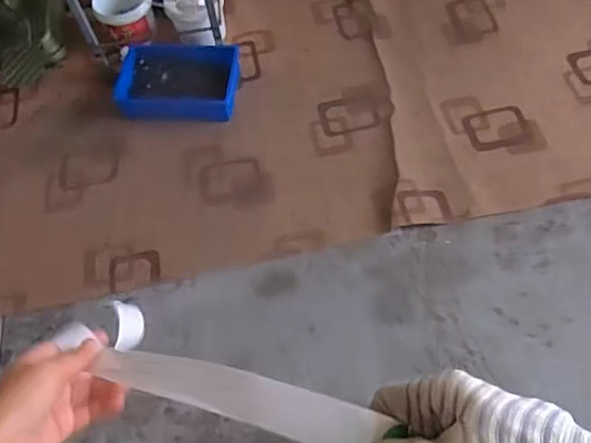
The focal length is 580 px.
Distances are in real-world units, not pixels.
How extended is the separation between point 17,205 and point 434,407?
1606 mm

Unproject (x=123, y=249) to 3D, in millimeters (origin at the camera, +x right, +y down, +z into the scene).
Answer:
(-466, 77, 1576)

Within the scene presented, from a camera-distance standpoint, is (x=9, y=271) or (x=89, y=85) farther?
(x=89, y=85)

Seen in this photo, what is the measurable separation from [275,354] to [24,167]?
95.1 cm

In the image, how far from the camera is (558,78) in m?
1.755

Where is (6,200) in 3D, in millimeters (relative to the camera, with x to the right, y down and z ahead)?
(-821, -60, 1656)

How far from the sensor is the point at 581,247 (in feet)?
4.969

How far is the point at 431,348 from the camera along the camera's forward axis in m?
1.357

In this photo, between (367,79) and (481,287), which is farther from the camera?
(367,79)

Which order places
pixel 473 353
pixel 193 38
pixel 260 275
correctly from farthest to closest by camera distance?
1. pixel 193 38
2. pixel 260 275
3. pixel 473 353

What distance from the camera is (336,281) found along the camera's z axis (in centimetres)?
146.2

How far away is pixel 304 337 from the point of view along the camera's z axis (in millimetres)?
1391

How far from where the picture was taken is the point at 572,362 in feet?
4.269

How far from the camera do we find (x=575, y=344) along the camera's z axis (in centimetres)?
138.7

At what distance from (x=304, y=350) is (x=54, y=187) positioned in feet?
2.866

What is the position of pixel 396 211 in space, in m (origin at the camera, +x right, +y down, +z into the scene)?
(0.266, -0.027, 1.540)

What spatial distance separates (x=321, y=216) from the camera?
155.6 centimetres

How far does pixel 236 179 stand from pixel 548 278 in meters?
0.858

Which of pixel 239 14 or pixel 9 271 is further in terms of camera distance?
pixel 239 14

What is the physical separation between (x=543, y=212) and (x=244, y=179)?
2.691 feet

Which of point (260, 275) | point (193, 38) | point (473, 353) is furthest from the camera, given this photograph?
point (193, 38)

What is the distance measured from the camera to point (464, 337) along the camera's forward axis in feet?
4.438

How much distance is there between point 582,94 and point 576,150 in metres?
0.197
